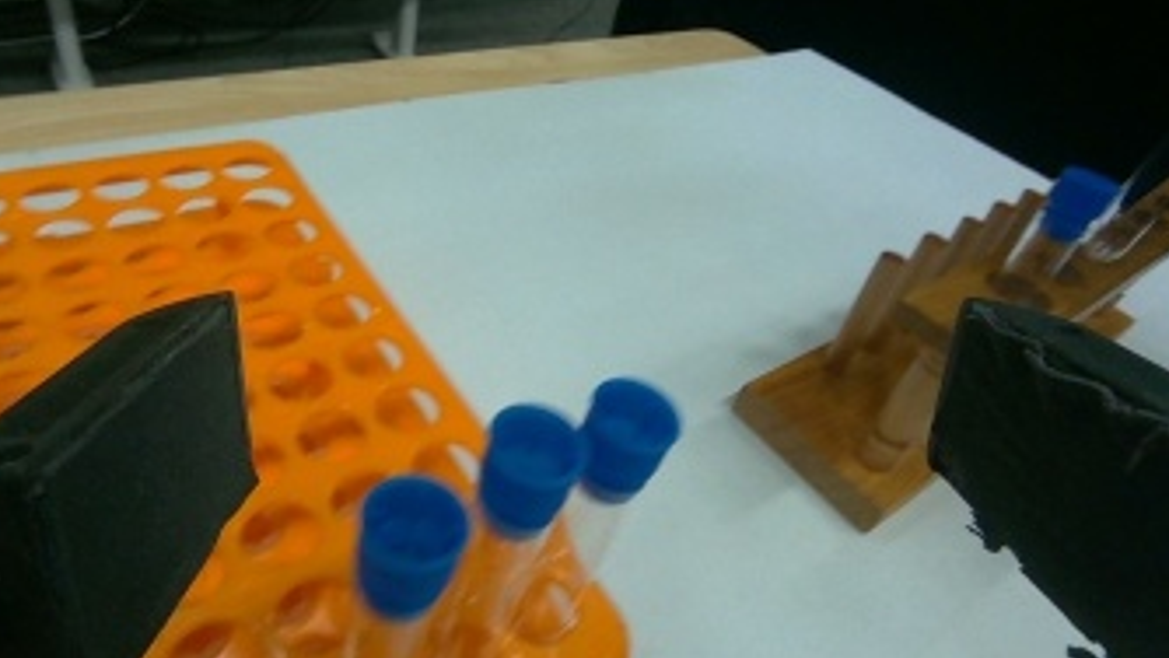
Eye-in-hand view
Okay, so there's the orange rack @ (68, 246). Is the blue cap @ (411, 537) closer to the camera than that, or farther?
Closer
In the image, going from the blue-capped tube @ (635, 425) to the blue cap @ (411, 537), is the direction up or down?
Down
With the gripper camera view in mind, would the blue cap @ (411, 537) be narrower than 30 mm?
Yes
